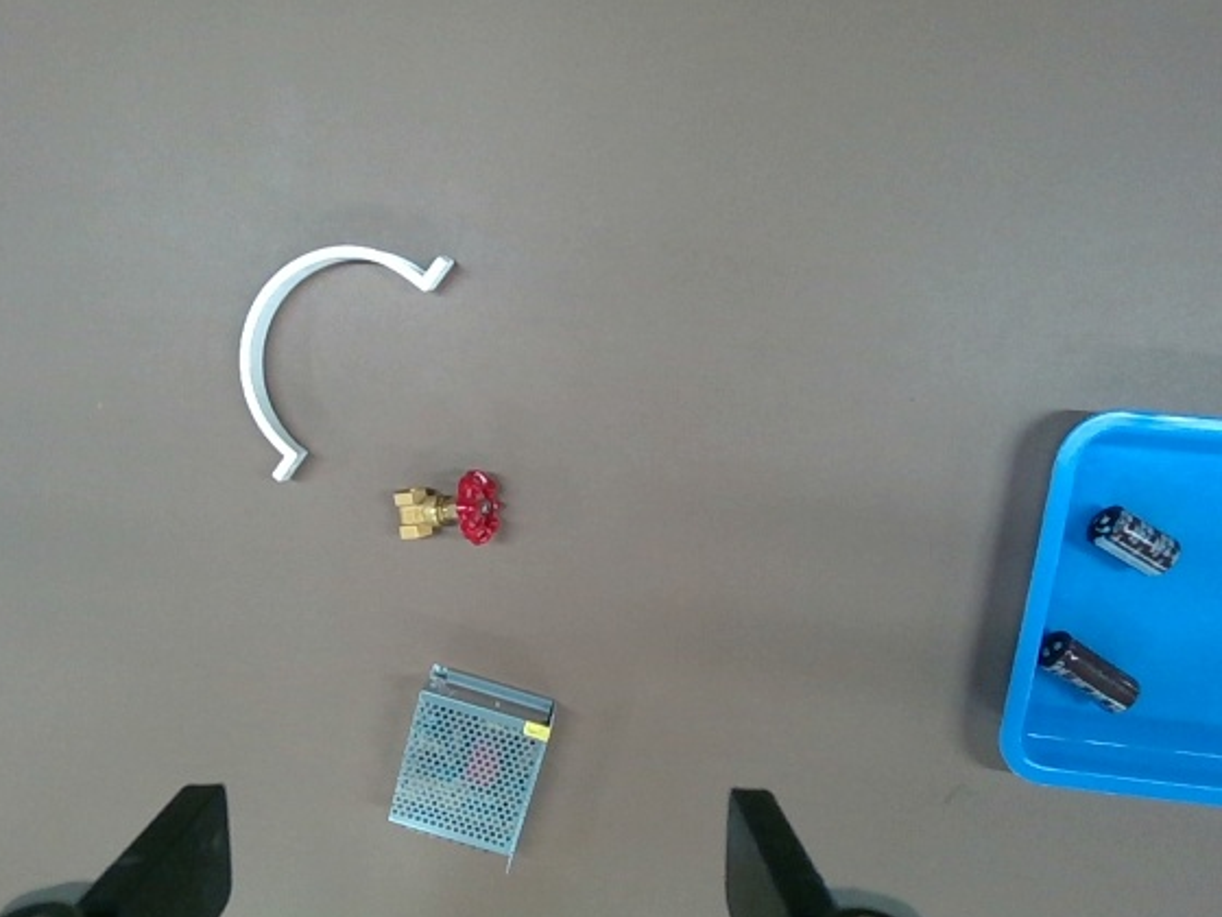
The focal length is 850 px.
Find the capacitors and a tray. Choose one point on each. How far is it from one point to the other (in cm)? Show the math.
Capacitors: pixel (1089, 671), depth ~ 58.0 cm
Tray: pixel (1157, 728), depth ~ 60.5 cm
Gap across the image ~ 8.0 cm
Depth gap = 60.5 - 58.0 = 2.5 cm
Straight-line distance = sqrt(gap across the image**2 + depth gap**2) = sqrt(8.0**2 + 2.5**2) = 8.4 cm
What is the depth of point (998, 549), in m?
0.596
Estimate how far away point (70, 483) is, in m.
0.653
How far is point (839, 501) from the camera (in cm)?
60.0
